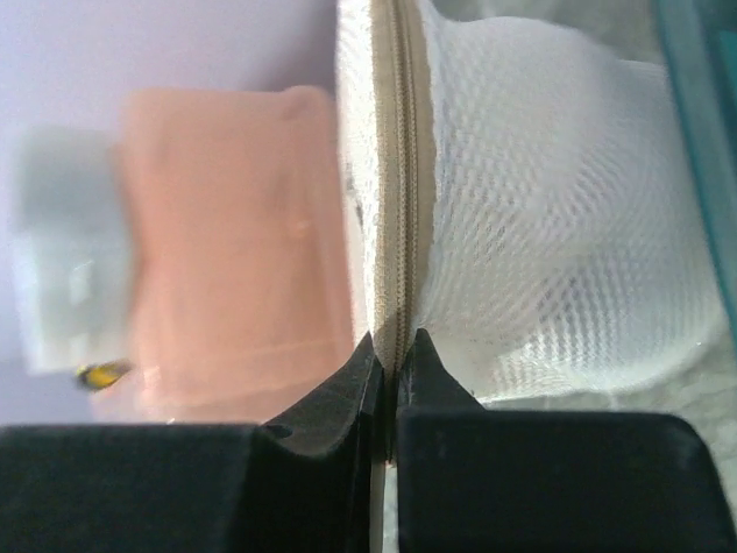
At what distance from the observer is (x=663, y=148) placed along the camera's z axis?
17.1 centimetres

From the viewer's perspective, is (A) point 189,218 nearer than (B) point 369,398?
No

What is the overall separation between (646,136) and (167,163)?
232 millimetres

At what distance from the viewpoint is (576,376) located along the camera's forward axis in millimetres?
167

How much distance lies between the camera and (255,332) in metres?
0.274

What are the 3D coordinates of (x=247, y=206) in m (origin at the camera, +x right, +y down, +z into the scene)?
(-0.066, -0.038, 0.286)

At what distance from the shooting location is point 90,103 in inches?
17.41

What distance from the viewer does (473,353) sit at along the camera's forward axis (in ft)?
0.513

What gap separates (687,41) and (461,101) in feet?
0.257

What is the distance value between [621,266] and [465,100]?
0.074m

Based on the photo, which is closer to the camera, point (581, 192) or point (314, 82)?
point (581, 192)

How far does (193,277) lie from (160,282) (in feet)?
0.052

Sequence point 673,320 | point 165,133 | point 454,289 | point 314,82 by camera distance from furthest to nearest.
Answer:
point 314,82, point 165,133, point 673,320, point 454,289

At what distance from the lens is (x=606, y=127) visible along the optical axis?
0.548 feet

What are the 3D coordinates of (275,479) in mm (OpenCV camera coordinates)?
(-7, 15, 39)

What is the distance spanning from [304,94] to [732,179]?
248 millimetres

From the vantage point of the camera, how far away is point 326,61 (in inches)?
17.94

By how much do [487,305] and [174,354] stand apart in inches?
6.77

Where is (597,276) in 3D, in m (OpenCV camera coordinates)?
(0.075, 0.000, 0.158)

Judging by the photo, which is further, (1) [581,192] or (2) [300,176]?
(2) [300,176]

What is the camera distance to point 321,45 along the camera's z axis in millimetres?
441

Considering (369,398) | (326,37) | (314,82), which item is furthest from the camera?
(314,82)

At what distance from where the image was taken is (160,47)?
0.410 metres
